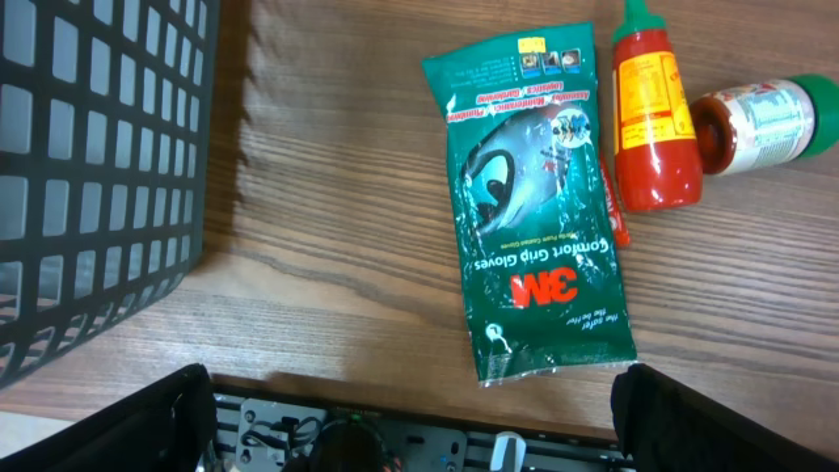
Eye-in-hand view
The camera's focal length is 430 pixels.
Compared with the fingertips, the bottle seen at 657,151 sits off to the side by 7.1 inches to the right.
Compared with the fingertips, the packet seen at 514,84 sits off to the side by 2.9 inches to the right.
The gripper's vertical error to the packet seen at 514,84, expressed in its own frame, is 1.3 inches up.
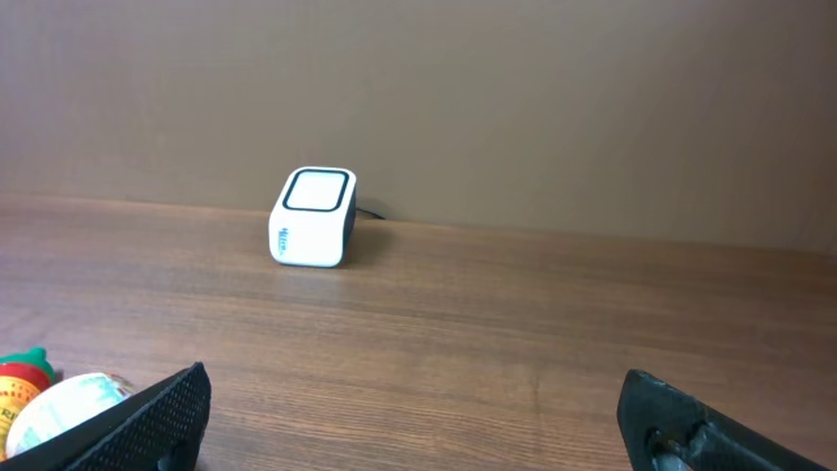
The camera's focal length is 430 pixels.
Compared with the fingertips, the green lid sits off to the side by 11.0 inches to the left.
